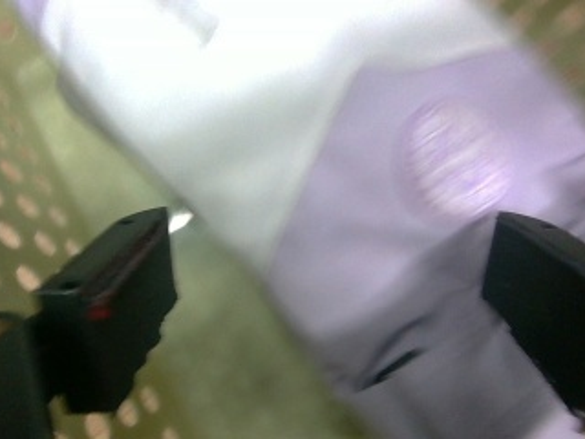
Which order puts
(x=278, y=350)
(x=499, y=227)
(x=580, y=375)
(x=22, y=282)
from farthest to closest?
(x=278, y=350) → (x=22, y=282) → (x=499, y=227) → (x=580, y=375)

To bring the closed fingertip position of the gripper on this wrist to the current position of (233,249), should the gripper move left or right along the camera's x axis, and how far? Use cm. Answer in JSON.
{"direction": "left", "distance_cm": 2.4}

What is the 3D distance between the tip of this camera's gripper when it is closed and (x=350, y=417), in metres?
0.079

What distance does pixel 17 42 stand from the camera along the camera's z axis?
174mm

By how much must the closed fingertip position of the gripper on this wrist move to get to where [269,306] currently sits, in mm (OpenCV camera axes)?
(-19, 32, 43)

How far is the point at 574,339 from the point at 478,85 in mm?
58

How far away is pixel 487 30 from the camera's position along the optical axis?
0.325ft

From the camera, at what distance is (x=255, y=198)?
0.283 feet

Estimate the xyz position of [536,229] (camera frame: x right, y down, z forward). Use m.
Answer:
(0.048, 0.002, 0.078)

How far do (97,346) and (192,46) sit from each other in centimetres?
6.4

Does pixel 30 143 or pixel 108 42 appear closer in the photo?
pixel 108 42

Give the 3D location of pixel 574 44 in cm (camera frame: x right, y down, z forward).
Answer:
(10.3, -6.4, 14.4)

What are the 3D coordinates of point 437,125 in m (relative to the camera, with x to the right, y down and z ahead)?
(0.031, -0.020, 0.085)

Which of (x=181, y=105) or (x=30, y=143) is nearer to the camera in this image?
(x=181, y=105)

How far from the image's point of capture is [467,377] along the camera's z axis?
0.088 metres

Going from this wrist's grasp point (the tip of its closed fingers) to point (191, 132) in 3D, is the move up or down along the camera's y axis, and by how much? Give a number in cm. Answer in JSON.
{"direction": "up", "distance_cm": 2.1}

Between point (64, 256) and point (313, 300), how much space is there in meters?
0.097

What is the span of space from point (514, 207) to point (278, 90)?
58 millimetres

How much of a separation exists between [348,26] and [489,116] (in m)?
0.038

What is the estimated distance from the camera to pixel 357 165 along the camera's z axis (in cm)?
8.2

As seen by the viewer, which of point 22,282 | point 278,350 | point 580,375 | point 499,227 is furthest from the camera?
point 278,350

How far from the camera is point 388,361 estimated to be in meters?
0.088

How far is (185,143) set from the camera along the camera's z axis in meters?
0.089

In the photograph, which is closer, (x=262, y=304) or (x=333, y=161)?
(x=333, y=161)

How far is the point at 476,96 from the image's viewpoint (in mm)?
91

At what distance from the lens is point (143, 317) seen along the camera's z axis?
3.03 inches

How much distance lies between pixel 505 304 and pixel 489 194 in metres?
0.023
